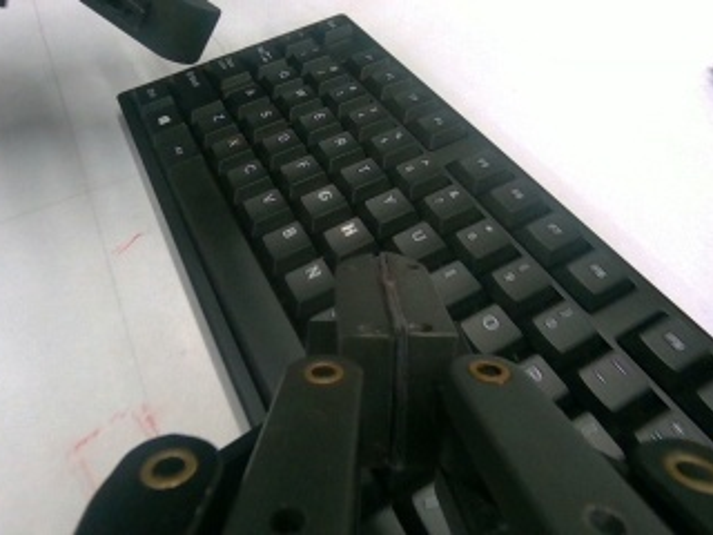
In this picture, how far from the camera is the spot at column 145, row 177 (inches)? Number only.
8.4
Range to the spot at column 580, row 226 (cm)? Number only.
16.5
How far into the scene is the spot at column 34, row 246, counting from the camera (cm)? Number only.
19.1
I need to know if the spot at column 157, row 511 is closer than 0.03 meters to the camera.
Nope
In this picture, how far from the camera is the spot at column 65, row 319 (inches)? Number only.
6.7
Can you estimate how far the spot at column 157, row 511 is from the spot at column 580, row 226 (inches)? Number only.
6.1
